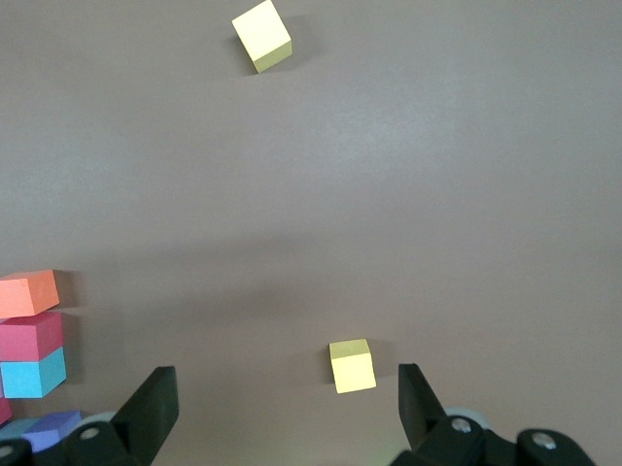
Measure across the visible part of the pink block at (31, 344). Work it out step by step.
True span ≈ 6.8 cm
Edge pixels: (31, 316), (31, 361)
Span in pixels = 361 - 316 = 45 px
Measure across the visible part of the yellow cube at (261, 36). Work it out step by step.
True span ≈ 6.1 cm
Edge pixels: (244, 46), (284, 25)
Span in pixels = √((284 - 244)² + (46 - 25)²) = 45 px
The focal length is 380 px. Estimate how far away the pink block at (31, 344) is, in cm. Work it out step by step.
Depth = focal length × true span / span in pixels = 380 × 6.8 / 45 = 57.4 cm
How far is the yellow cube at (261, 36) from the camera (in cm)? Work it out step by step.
Depth = focal length × true span / span in pixels = 380 × 6.1 / 45 = 51.5 cm
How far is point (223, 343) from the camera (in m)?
0.640
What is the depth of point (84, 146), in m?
0.592
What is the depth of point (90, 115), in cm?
58.6
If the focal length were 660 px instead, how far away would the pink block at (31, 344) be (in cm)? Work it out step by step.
Depth = focal length × true span / span in pixels = 660 × 6.8 / 45 = 99.7 cm
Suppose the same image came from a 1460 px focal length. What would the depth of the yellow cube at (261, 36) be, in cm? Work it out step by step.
Depth = focal length × true span / span in pixels = 1460 × 6.1 / 45 = 197.9 cm
